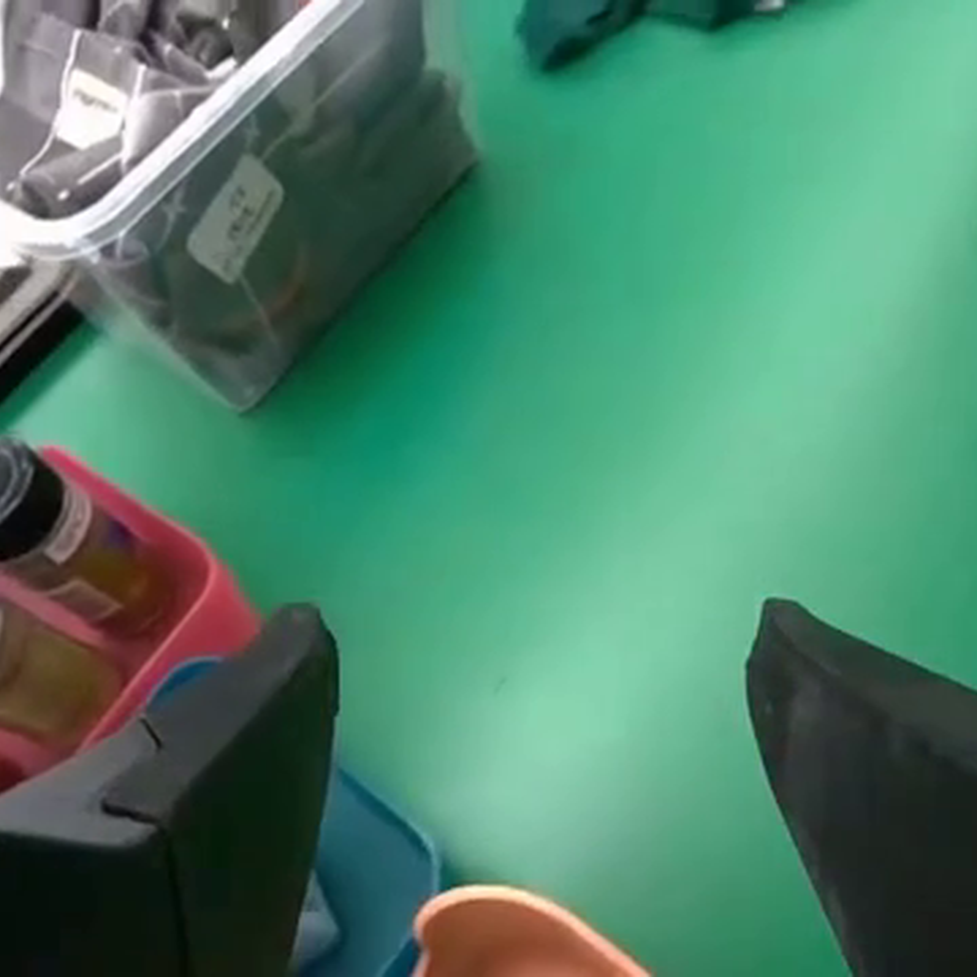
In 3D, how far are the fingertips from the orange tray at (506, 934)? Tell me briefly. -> 7.4 in away.
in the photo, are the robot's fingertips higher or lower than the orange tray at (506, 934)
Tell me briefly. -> In the photo, the robot's fingertips appear higher than the orange tray at (506, 934).
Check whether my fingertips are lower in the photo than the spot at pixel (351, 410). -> Yes.
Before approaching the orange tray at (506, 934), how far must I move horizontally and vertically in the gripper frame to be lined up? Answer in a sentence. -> You'd move 0.1 in to the right and 6.2 in down.
